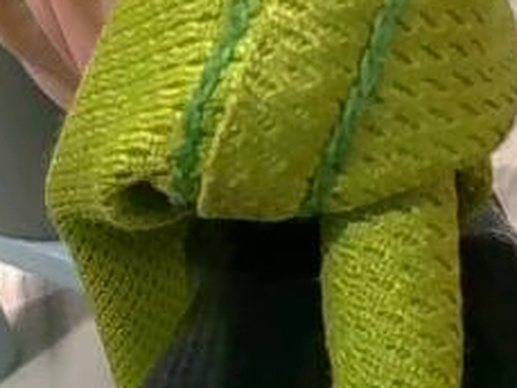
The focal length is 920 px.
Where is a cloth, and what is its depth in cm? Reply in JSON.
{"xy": [308, 59], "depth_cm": 6.0}
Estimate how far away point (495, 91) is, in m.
0.064
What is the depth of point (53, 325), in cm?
106.9
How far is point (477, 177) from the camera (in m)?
0.068
